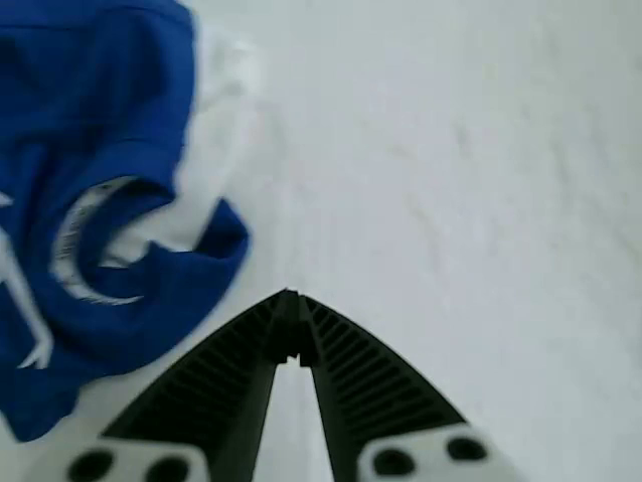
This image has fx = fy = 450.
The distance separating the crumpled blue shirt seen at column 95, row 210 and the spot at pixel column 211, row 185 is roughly 2.0 inches.
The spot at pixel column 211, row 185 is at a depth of 8.4 inches.
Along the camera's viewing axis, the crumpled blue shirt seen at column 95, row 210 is 7.2 inches out.
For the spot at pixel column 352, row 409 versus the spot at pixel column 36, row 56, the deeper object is the spot at pixel column 36, row 56.
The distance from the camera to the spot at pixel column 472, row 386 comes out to 7.7 inches.
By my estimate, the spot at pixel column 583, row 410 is 7.4 inches from the camera.
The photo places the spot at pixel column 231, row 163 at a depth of 8.5 inches.
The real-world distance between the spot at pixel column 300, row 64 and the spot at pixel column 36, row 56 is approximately 4.4 inches.
